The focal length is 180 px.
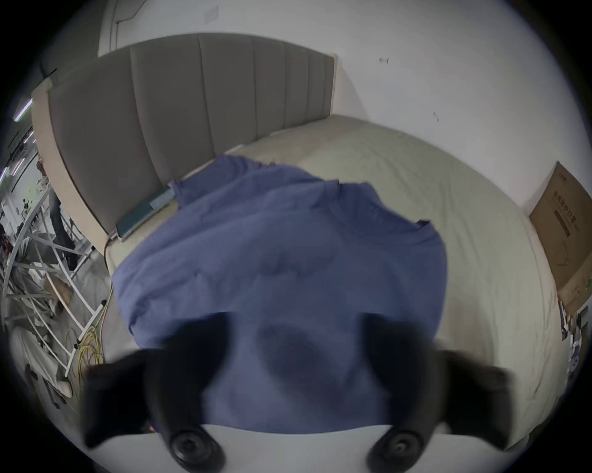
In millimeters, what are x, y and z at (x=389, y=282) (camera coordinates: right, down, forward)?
(110, 54, 184)

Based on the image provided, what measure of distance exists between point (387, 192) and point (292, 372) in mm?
332

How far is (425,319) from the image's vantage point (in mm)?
150

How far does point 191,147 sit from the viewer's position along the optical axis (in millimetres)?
319

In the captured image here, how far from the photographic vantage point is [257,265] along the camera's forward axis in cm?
19.2

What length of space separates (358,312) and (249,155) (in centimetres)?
40.8

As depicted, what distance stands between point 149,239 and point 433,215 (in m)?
0.488

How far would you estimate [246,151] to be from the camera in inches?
16.43

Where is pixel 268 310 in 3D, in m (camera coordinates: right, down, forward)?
(-0.028, 0.072, 0.162)

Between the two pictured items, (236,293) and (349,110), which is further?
(349,110)

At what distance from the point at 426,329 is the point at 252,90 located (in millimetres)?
620

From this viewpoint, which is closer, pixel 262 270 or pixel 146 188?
pixel 262 270

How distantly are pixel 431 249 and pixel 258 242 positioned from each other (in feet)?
0.819

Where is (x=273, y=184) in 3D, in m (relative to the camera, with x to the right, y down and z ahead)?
(-0.038, -0.089, 0.282)

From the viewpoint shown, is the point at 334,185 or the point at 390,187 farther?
the point at 390,187

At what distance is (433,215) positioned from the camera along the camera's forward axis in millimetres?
271

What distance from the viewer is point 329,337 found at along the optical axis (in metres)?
0.145

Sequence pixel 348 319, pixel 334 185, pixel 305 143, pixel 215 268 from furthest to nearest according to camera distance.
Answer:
pixel 305 143
pixel 334 185
pixel 215 268
pixel 348 319

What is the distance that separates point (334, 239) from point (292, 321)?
0.382 feet

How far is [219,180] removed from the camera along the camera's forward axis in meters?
0.306

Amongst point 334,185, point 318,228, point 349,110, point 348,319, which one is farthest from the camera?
point 349,110

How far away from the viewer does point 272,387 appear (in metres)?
0.112

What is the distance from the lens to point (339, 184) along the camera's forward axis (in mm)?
256
